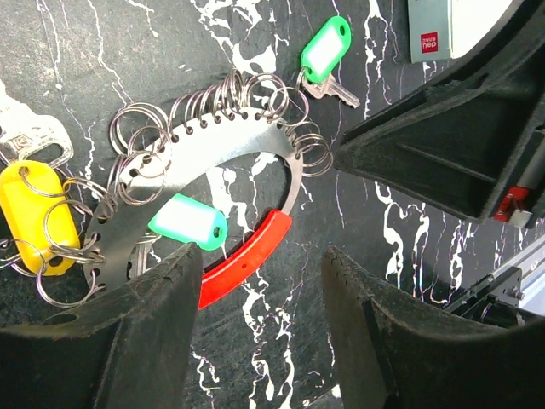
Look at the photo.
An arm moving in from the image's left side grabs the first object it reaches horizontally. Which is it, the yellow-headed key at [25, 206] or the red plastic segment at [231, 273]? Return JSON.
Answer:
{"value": "the yellow-headed key"}
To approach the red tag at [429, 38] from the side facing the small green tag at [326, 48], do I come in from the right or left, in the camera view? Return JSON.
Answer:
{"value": "left"}
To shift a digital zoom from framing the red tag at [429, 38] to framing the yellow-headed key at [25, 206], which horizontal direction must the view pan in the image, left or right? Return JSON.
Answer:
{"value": "left"}
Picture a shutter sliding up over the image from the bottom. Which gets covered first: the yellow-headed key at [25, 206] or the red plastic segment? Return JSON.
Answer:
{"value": "the red plastic segment"}
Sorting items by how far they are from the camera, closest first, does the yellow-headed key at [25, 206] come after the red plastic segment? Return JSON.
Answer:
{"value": "no"}
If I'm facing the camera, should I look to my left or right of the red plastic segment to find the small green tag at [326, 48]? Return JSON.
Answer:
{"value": "left"}
